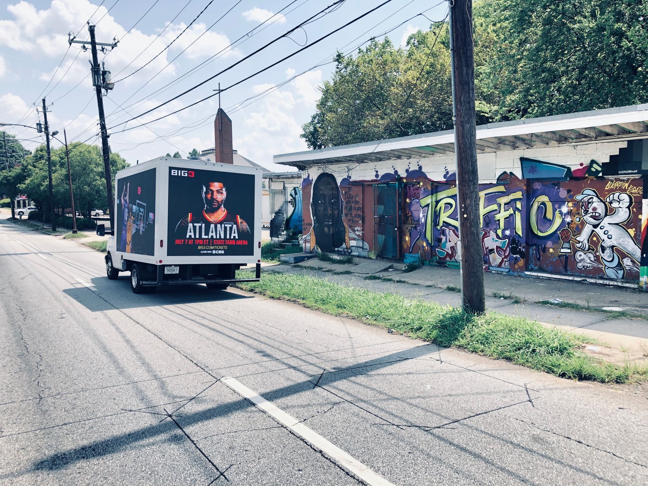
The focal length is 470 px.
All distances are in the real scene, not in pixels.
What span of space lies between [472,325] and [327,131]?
1207 inches

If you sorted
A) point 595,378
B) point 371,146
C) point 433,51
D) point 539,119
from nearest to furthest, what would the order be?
point 595,378
point 539,119
point 371,146
point 433,51

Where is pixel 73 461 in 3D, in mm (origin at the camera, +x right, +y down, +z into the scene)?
(-1906, 1662, 3582)

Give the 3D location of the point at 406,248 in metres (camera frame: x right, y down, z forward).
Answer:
(2.62, 0.17, 14.98)

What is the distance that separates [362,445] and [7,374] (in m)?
4.57

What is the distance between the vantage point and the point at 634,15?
48.5 ft

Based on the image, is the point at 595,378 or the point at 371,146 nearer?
the point at 595,378

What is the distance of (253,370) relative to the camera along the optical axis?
566cm

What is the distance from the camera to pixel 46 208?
2197 inches

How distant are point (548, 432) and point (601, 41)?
16502 mm

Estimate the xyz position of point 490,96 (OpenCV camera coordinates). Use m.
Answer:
(9.29, -8.14, 26.25)

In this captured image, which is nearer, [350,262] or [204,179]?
[204,179]

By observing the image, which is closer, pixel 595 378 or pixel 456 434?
pixel 456 434

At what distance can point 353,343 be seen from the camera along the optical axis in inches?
275

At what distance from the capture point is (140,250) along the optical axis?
11.4 metres

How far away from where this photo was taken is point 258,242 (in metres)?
11.7

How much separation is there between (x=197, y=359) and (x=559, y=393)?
4262mm

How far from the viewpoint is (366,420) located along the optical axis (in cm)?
422

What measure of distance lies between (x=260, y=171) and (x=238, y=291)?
3162 mm

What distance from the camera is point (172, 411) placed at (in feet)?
14.6

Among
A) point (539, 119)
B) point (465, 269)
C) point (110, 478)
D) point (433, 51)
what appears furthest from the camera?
point (433, 51)

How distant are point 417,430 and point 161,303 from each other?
7745mm

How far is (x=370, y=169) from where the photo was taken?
52.3ft
